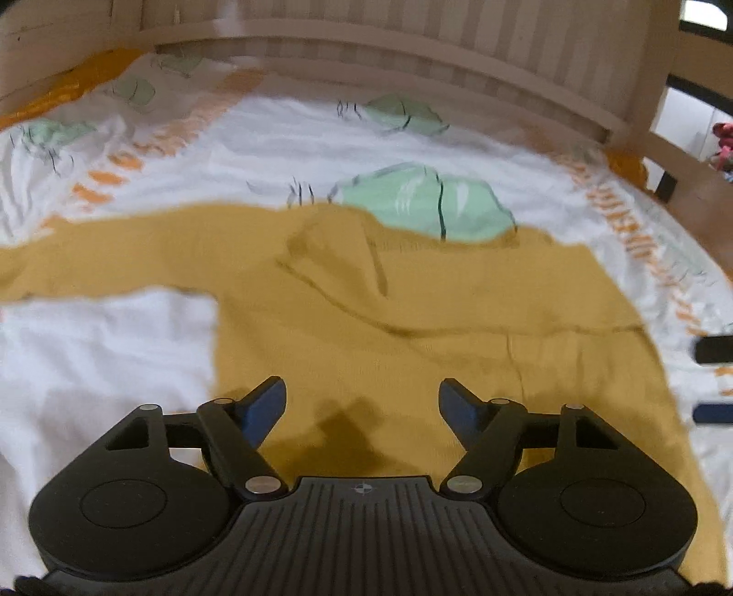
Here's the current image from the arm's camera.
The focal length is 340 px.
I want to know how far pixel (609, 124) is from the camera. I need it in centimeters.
88.6 cm.
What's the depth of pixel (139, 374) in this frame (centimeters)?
16.8 cm.
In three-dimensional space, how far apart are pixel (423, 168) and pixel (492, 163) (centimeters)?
16.4 cm.
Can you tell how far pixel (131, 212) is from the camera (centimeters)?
28.5 cm.
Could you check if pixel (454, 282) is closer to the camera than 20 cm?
No.
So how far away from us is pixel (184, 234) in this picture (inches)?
10.4 in.
